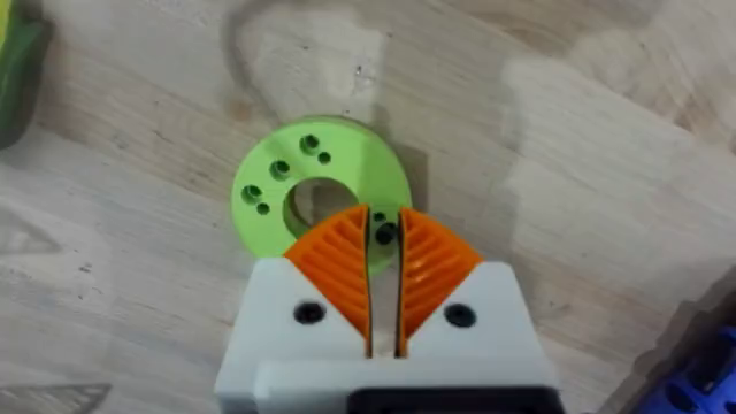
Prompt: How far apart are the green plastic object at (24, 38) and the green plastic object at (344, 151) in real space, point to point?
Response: 15 centimetres

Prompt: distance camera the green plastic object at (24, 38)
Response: 18 centimetres

